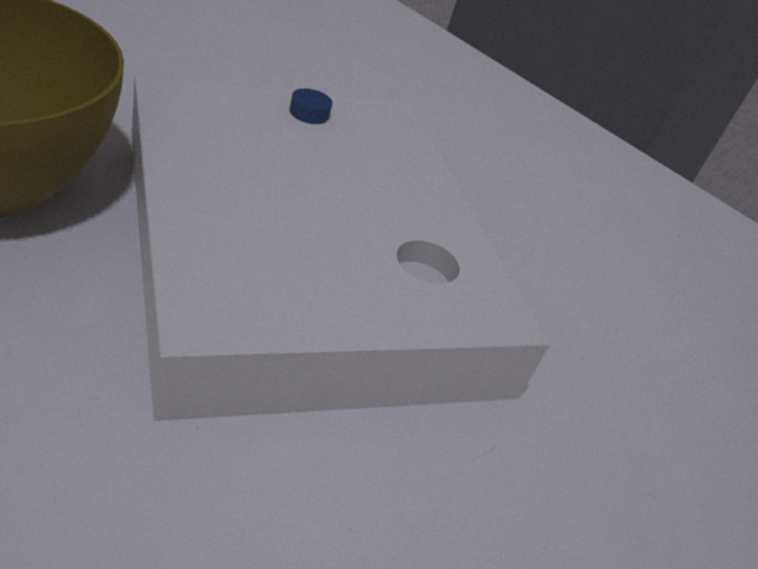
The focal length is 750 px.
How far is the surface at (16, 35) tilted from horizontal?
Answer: 76°
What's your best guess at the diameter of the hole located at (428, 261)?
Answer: 0.023 metres
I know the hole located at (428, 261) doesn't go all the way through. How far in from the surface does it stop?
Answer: 0.010 metres
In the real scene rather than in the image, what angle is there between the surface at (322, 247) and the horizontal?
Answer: 0°
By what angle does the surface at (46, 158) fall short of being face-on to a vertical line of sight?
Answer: 76°
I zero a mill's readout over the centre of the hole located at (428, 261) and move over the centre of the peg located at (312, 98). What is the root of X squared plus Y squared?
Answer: 0.097 metres
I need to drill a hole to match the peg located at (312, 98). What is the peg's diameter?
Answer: 0.017 metres
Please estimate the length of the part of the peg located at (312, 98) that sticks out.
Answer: 0.007 metres
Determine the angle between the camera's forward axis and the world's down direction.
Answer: 51°
